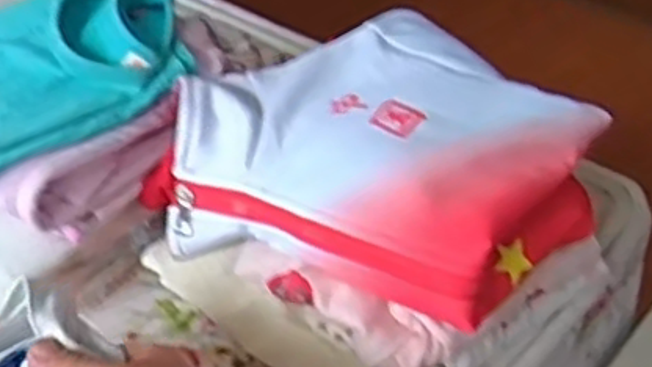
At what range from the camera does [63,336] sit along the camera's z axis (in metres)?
0.47

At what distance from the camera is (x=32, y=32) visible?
62.3 centimetres

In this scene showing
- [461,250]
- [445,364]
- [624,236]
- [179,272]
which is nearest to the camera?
[461,250]

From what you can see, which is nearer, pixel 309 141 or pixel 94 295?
pixel 309 141

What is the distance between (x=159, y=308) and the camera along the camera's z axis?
0.62 m

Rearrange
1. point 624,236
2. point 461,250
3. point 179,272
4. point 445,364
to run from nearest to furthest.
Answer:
point 461,250 < point 445,364 < point 179,272 < point 624,236

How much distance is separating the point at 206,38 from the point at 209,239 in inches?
5.84

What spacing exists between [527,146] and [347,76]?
0.426 feet

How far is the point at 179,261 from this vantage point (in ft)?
1.98

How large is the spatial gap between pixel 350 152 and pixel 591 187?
32.3cm

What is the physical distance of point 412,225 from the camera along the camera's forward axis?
20.23 inches

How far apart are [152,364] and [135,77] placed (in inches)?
8.54

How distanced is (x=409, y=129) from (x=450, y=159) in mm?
33

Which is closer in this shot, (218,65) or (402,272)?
(402,272)

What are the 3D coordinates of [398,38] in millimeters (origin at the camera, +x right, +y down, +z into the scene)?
(52, -103, 629)

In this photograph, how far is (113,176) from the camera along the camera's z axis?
0.59 meters

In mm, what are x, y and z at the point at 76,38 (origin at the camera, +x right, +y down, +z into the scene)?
(-162, -96, 607)

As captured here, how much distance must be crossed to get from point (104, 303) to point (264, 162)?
6.42 inches

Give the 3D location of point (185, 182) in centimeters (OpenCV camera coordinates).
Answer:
(-8.7, -0.1, 57.3)

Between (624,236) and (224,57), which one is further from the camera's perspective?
(624,236)

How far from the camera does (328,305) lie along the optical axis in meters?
0.55

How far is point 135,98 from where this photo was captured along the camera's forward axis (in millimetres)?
591

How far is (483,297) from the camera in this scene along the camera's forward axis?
50.3 centimetres
